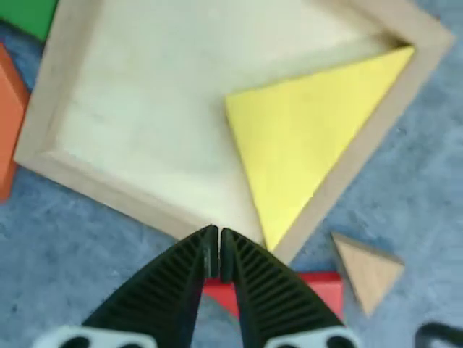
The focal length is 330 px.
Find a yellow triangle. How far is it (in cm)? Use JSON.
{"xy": [293, 126], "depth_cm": 12.3}
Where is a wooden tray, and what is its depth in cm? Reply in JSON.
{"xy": [126, 126], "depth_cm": 13.0}
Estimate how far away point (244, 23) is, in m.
0.116
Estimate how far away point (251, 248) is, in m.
0.106
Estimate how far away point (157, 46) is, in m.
0.119
